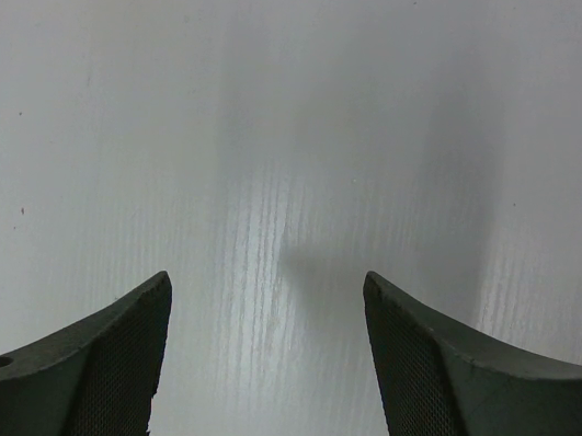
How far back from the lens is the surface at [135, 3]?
221 millimeters
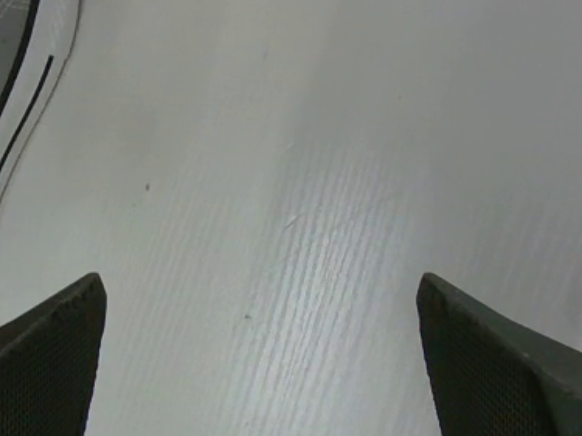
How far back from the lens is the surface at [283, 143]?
271 millimeters
